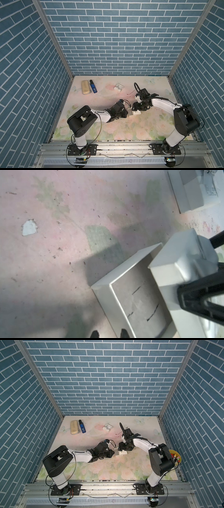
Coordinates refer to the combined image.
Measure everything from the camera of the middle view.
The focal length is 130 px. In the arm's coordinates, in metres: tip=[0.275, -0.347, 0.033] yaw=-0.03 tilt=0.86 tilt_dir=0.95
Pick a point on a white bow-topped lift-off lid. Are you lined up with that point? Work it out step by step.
White bow-topped lift-off lid: pixel (182, 262)
Going straight down, the gripper lands at: (98, 326)
Gap right in the image ≈ 0.030 m
Gap up in the image ≈ 0.044 m
Image right, in the arm's axes = (cos(yaw), sin(yaw)) = (cos(-0.03), sin(-0.03)) = (1.000, -0.030)
Image up, in the arm's axes = (-sin(yaw), cos(yaw)) = (0.030, 1.000)
Move = gap right × image right + gap up × image up = 0.030 × (1.000, -0.030) + 0.044 × (0.030, 1.000) = (0.031, 0.043) m
Goal = tip + move = (0.275, -0.347) + (0.031, 0.043) = (0.306, -0.304) m
Distance to move = √(0.031² + 0.043²) = 0.053 m
Lined up (within 0.02 m)? 0.053 ≥ 0.02, so no
